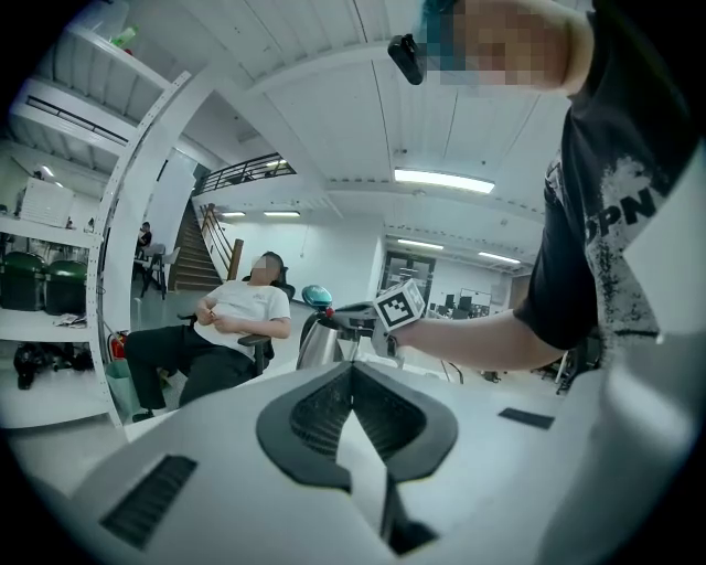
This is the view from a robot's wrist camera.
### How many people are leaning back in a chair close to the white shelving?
One person

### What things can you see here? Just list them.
Gripper jaws, a metal kettle, a marker cube, shelves, a staircase, ceiling lights, a chair, people

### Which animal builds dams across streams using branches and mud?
The beaver

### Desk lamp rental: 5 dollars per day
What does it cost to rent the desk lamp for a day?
Renting the desk lamp costs 5 dollars per day.

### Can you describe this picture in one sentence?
A fisheye view from a gripper shows a bright indoor workspace with one person reaching in from the right and another leaning back in a chair.

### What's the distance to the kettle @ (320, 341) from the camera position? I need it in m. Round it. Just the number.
0.4

